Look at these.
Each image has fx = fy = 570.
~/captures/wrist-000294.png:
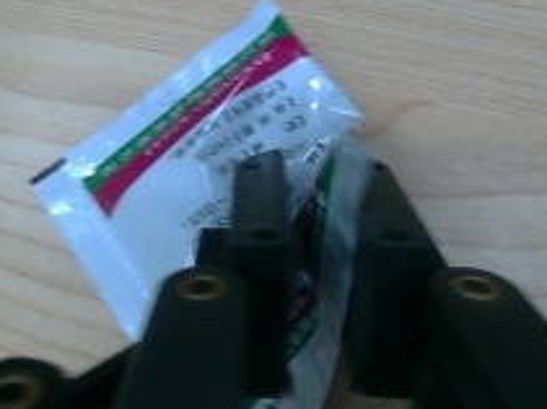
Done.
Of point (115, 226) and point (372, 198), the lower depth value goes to point (372, 198).
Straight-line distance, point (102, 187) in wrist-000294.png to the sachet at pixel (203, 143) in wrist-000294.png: 0.03 m.
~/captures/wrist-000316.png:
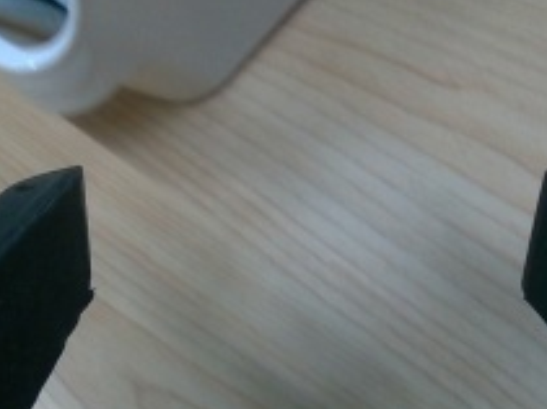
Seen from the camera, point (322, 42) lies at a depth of 0.19 m.
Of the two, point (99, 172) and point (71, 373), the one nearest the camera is point (71, 373).
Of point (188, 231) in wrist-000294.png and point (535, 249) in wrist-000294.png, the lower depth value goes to point (188, 231) in wrist-000294.png.
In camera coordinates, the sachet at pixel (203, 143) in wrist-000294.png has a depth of 0.11 m.
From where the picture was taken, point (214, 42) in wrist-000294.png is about 0.13 m away.
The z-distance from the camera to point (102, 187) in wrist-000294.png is 0.12 m.
